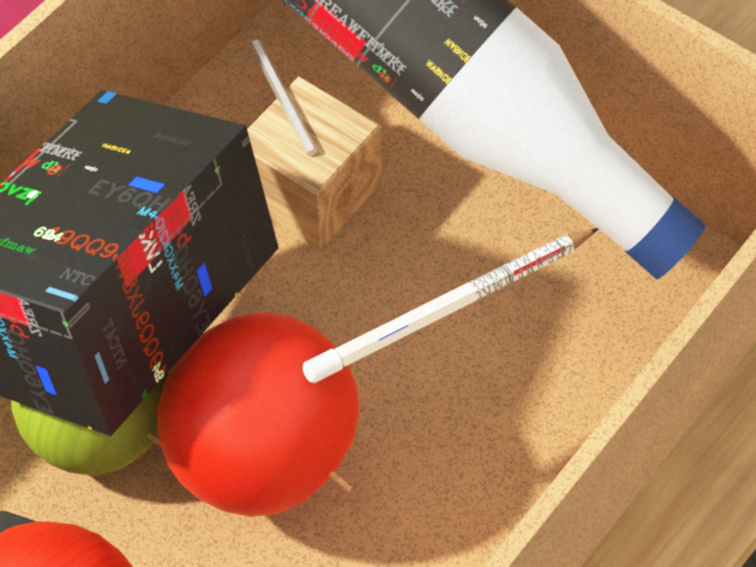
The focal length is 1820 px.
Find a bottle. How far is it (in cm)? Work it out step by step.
Position in the image: (509, 109)
Opposite edges: (459, 155), (557, 44)
Size in pixels = √((557 - 459)² + (155 - 44)²) = 148 px
Real size ≈ 5.8 cm
Distance from the camera = focal length × real size / size in pixels = 1820 × 5.8 / 148 = 71.3 cm
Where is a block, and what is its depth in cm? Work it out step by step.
Position in the image: (323, 176)
Opposite edges: (262, 114), (361, 204)
Size in pixels = √((361 - 262)² + (204 - 114)²) = 134 px
Real size ≈ 6.4 cm
Distance from the camera = focal length × real size / size in pixels = 1820 × 6.4 / 134 = 86.9 cm
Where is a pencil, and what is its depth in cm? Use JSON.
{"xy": [442, 306], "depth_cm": 71.4}
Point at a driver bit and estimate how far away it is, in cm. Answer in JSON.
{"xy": [283, 98], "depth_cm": 81.4}
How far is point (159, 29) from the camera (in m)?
0.83
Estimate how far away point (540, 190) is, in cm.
84.9
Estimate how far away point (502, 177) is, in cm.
85.3
